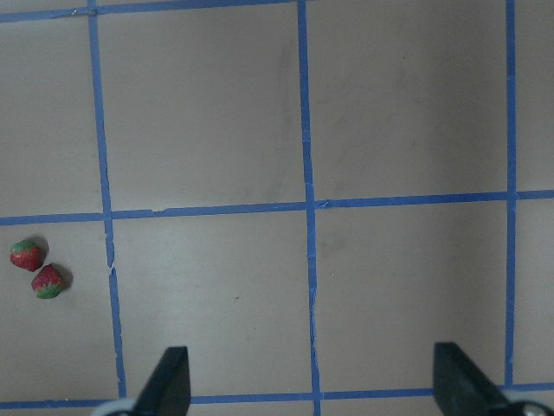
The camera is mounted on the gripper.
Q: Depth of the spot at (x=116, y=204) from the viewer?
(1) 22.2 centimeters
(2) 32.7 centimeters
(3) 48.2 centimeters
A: (3)
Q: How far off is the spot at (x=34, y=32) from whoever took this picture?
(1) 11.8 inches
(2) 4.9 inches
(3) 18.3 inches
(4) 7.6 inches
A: (3)
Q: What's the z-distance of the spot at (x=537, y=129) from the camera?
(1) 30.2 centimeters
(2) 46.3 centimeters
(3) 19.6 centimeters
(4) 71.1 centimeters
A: (2)
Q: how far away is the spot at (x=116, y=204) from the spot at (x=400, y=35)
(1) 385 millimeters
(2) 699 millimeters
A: (1)
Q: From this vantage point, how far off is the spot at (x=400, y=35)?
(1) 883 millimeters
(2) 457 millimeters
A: (2)
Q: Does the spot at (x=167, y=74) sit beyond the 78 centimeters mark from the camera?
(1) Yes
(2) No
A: (2)
